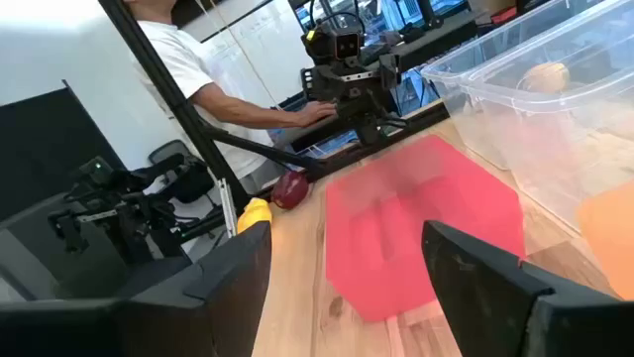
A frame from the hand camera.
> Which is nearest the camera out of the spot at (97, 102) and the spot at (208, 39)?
spot at (97, 102)
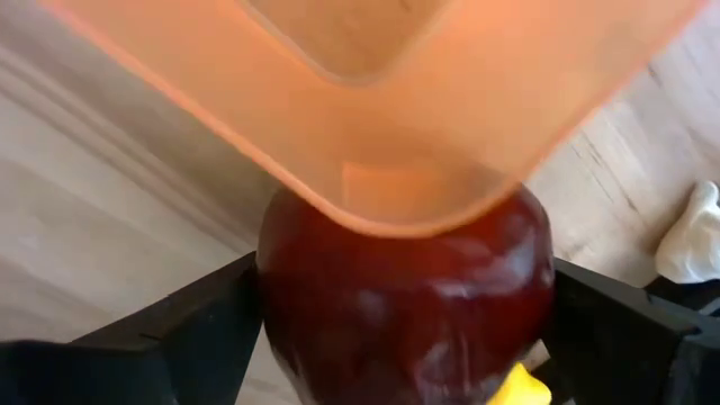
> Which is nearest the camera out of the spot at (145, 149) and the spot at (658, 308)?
spot at (658, 308)
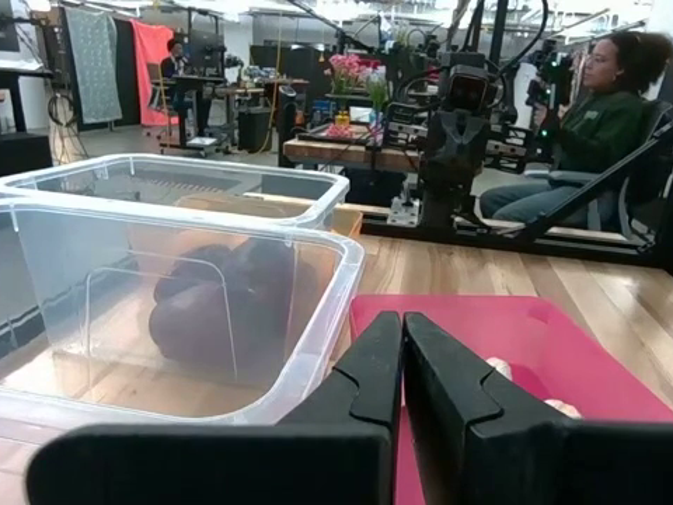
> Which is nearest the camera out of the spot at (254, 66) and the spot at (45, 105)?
spot at (45, 105)
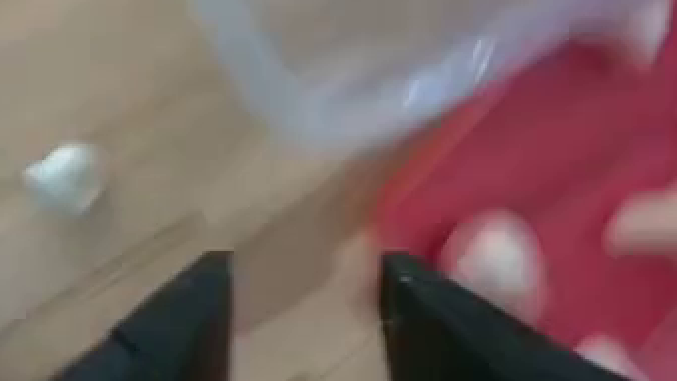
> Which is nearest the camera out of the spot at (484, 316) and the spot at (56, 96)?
spot at (484, 316)
